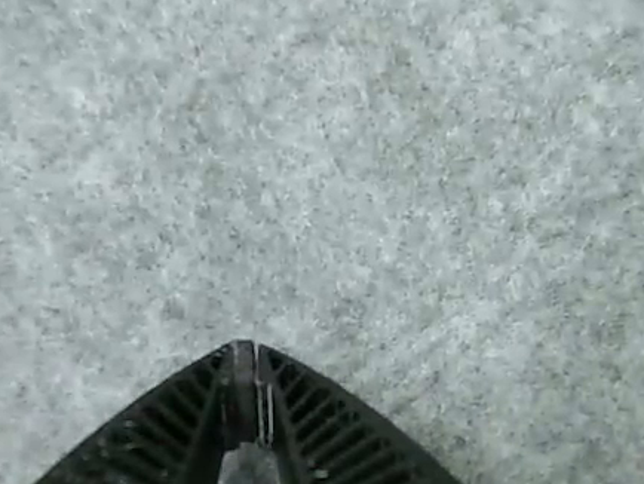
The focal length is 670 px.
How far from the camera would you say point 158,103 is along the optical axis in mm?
146

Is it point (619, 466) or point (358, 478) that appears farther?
point (619, 466)

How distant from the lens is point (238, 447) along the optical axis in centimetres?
12.1

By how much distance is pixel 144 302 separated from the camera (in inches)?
5.52

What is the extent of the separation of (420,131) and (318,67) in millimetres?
27

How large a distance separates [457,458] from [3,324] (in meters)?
0.098

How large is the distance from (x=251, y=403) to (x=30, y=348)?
53 millimetres

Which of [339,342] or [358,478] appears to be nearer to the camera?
[358,478]

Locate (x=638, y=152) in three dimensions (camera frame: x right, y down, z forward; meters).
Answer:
(0.069, -0.020, 0.152)

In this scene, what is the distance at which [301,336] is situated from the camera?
141 millimetres

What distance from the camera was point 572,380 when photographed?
144 mm

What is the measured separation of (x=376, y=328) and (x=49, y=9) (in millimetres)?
101

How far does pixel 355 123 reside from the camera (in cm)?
14.9

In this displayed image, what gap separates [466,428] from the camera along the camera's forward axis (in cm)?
14.1

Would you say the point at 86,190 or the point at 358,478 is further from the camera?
the point at 86,190

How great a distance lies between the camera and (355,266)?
144 mm

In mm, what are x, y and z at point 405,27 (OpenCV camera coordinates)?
(19, -48, 153)

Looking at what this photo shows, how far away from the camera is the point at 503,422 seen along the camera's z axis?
0.142 m

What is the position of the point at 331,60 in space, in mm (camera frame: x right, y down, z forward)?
(2, -40, 150)

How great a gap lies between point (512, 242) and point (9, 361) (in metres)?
0.109

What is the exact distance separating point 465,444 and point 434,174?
5.7cm
